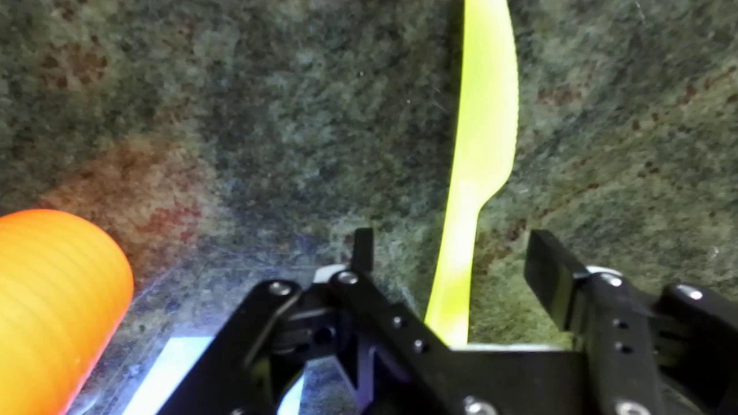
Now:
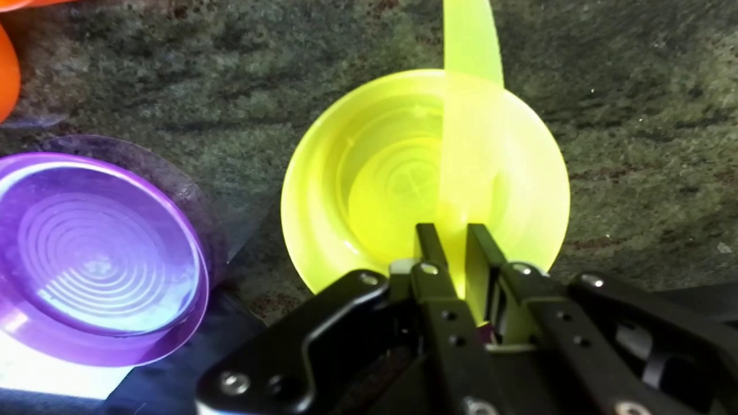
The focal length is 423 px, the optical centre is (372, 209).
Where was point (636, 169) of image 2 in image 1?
out of view
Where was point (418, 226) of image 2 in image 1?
moved
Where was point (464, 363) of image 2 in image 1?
on the gripper
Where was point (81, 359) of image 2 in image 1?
out of view
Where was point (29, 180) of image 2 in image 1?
out of view
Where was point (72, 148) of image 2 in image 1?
out of view
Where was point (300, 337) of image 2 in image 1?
on the gripper
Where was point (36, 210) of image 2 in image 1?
out of view
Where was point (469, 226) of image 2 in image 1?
moved
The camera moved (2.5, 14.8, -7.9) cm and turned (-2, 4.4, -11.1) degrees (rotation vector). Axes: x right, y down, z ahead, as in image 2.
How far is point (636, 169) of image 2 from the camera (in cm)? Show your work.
Match in image 1: out of view, so can't triangulate
Depth ≈ 30.9 cm
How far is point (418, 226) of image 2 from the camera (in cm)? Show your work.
Match in image 1: it moved, so can't triangulate
Depth ≈ 16.4 cm
